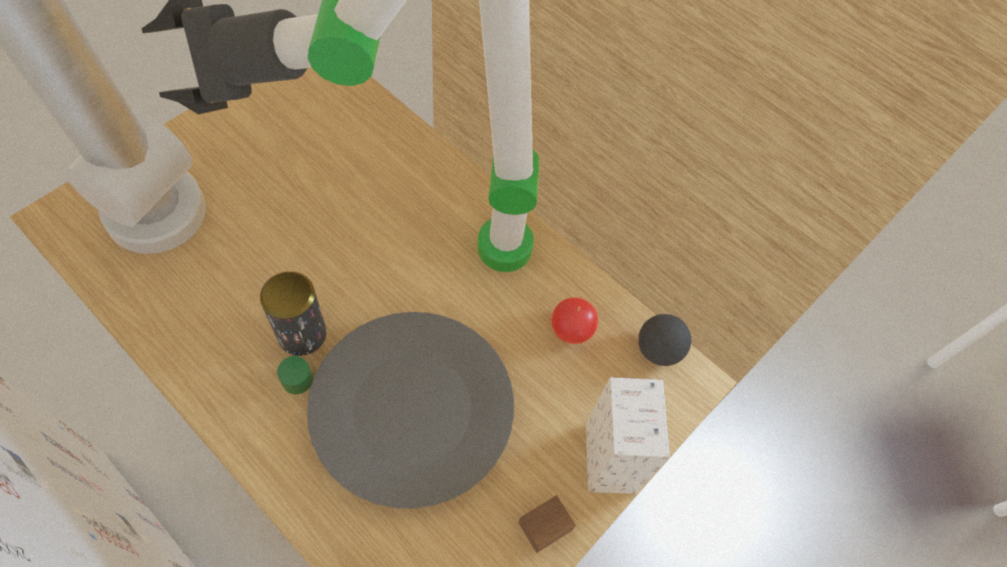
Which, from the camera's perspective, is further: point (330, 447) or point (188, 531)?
point (188, 531)

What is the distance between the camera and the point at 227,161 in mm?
1167

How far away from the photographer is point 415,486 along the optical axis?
93.7cm

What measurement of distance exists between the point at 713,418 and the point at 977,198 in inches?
44.67

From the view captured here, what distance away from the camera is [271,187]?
3.770 ft

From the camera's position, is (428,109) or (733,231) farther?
(428,109)

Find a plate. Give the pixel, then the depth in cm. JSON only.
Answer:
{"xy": [411, 409], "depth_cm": 99.3}

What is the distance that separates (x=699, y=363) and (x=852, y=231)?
303 mm

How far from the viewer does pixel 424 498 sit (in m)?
0.926

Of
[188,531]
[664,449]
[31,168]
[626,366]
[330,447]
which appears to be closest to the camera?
[664,449]

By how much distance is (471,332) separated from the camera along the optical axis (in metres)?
1.035

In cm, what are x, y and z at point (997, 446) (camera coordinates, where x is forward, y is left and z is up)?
(187.3, -122.0, -40.3)

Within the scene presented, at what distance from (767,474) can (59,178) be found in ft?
6.515

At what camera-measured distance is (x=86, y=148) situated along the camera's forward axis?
0.924 meters

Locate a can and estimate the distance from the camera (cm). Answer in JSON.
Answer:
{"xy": [293, 313], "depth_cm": 91.9}

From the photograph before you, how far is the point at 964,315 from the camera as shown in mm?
2050

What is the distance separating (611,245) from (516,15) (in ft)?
3.021

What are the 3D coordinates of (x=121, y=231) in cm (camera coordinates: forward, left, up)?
(105.4, 53.1, 7.2)

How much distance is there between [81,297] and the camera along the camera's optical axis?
3.412ft
